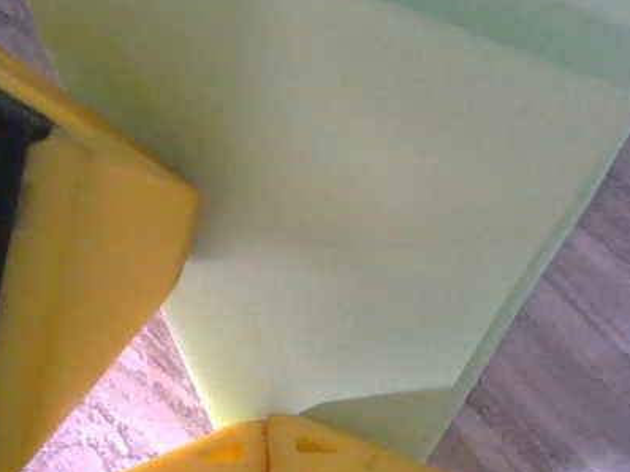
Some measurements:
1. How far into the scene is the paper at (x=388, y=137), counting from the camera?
3 inches
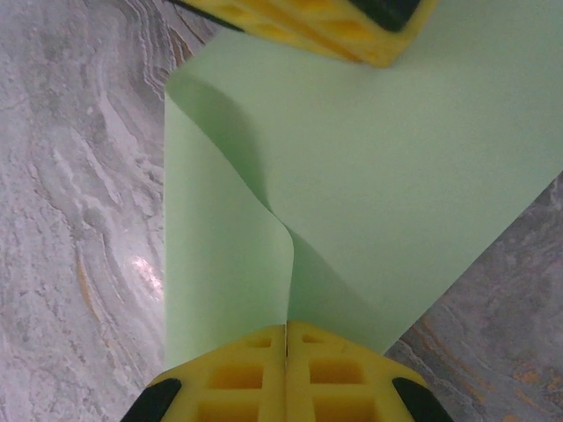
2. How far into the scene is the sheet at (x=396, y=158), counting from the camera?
4 inches
